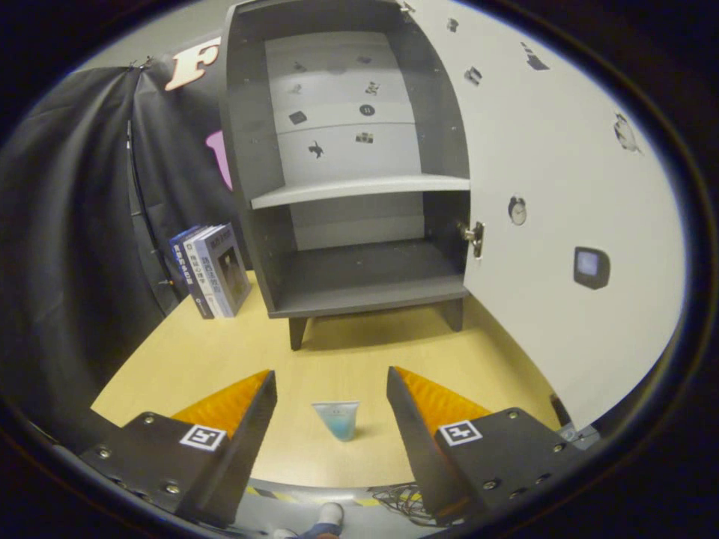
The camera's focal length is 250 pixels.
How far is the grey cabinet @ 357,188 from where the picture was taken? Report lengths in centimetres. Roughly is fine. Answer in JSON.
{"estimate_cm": 31}

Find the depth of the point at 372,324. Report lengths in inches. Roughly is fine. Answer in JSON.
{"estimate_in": 19}

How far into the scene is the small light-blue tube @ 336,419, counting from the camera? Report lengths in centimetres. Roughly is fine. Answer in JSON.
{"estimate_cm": 19}

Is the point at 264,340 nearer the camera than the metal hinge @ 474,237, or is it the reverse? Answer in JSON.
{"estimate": "metal hinge @ 474,237"}

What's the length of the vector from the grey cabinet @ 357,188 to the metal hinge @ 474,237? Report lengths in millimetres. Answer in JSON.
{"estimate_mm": 191}

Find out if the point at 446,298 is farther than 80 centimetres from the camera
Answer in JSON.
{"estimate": false}

